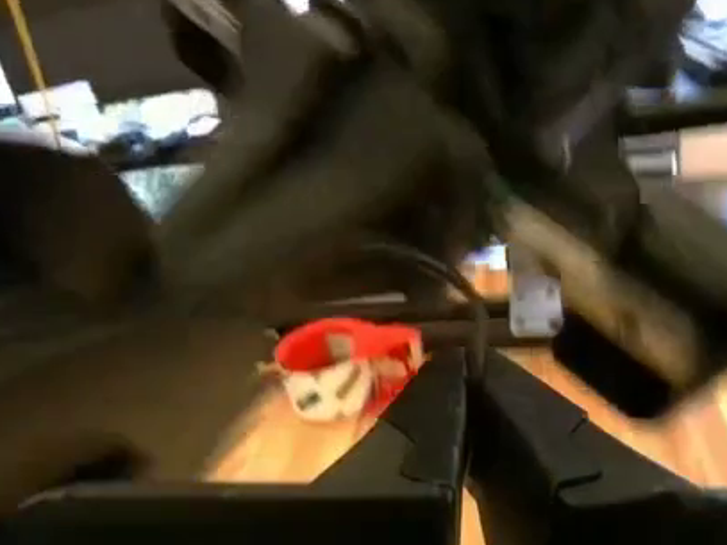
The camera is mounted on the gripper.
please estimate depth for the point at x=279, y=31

roughly 12.5 centimetres

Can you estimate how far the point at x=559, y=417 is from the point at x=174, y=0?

roughly 16.3 centimetres

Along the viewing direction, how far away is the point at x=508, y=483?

roughly 7.1 centimetres

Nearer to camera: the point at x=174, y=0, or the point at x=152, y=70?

the point at x=174, y=0

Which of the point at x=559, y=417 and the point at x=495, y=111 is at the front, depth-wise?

the point at x=559, y=417

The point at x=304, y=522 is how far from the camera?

roughly 3.5 centimetres

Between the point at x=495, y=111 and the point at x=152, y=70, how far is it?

roughly 335.7 centimetres

